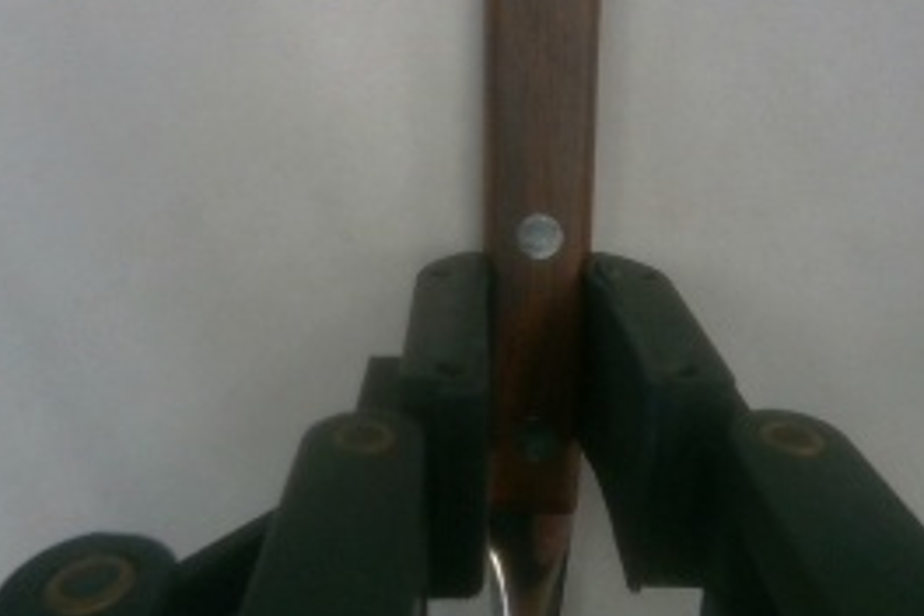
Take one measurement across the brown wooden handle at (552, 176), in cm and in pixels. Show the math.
Physical size ≈ 1.2 cm
Endpoints: (489, 175), (594, 177)
Size in pixels = √((594 - 489)² + (177 - 175)²) = 105 px
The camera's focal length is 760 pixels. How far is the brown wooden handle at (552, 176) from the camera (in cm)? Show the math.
Depth = focal length × physical size / size in pixels = 760 × 1.2 / 105 = 8.7 cm
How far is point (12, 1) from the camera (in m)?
0.109
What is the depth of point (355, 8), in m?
0.109
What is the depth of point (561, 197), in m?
0.085
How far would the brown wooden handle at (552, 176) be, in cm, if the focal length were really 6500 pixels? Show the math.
Depth = focal length × physical size / size in pixels = 6500 × 1.2 / 105 = 74.3 cm
